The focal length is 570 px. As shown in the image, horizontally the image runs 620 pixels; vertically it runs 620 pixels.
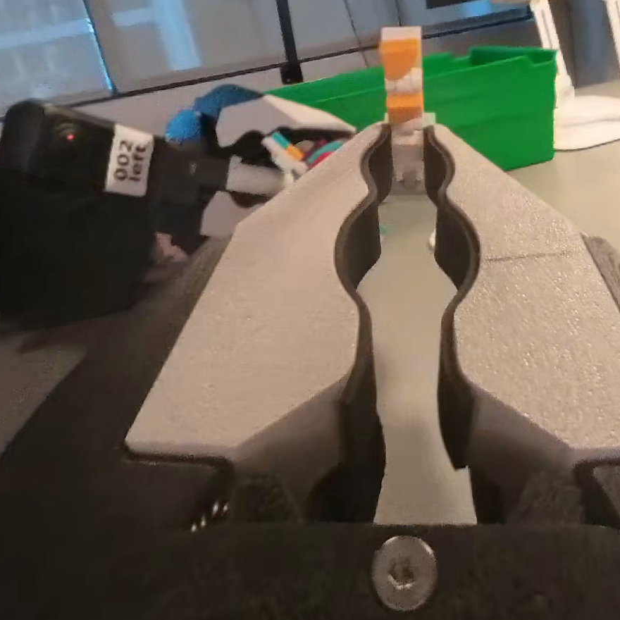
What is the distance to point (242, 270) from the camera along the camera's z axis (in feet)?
0.306

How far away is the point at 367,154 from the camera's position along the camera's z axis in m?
0.114

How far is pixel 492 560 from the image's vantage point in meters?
0.055

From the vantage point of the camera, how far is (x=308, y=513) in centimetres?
21.3

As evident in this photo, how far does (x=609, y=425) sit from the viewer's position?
2.60 inches

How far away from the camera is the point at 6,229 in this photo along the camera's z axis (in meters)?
0.370

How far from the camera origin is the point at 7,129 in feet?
0.986
